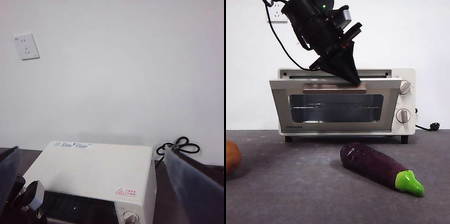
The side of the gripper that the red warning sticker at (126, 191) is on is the right.
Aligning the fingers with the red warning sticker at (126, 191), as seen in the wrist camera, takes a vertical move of 28 cm down.
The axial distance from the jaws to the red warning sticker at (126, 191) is 28 cm.
